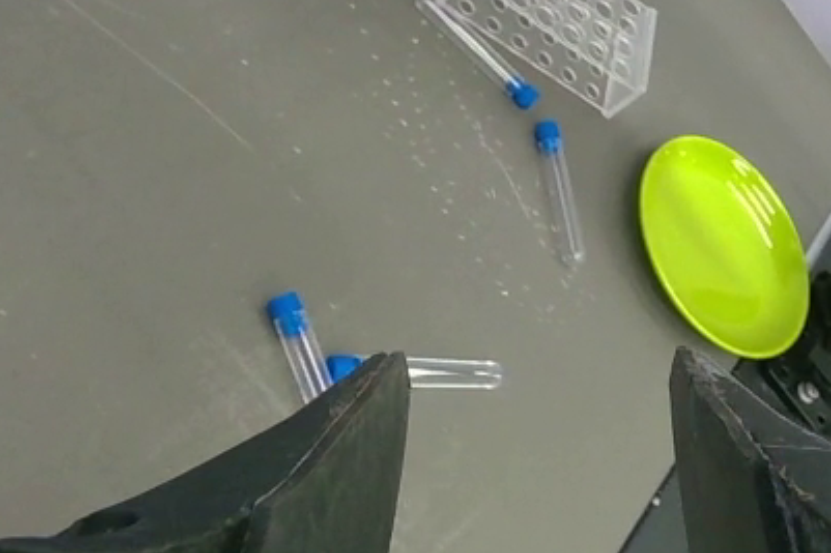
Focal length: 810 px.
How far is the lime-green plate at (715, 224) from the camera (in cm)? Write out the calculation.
Physical span ≈ 15.0 cm
Opposite edges: (671, 142), (777, 353)
Span in the image = sqrt((777 - 671)^2 + (353 - 142)^2) = 236 px
Depth = focal length * physical span / span in the image = 810 * 15.0 / 236 = 51.5 cm
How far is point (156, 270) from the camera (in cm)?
32.0
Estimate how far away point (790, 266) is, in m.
0.555
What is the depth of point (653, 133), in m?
0.541
